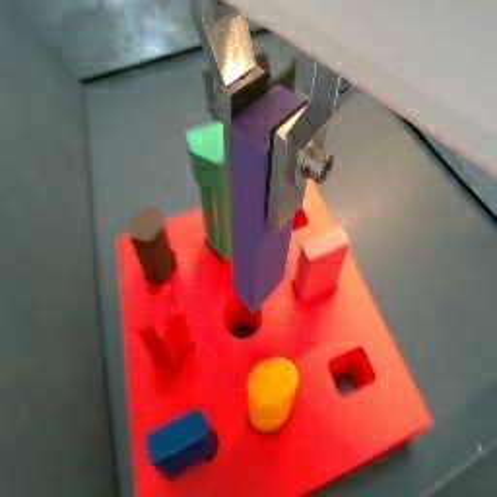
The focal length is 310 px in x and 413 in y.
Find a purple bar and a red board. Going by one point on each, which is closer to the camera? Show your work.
Purple bar: at (259, 249), depth: about 15.7 cm
Red board: at (329, 433), depth: about 23.7 cm
Comparison: 15.7 < 23.7
Answer: purple bar
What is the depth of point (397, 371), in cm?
25.8
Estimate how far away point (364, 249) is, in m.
0.379
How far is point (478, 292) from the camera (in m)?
0.348
